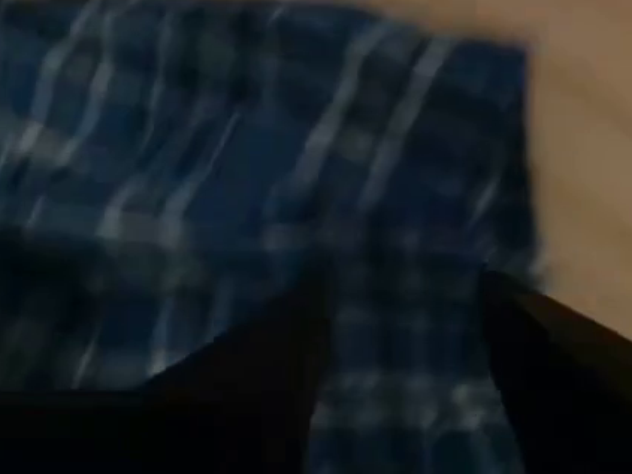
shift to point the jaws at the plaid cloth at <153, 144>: 90 mm to the left, then 13 mm up
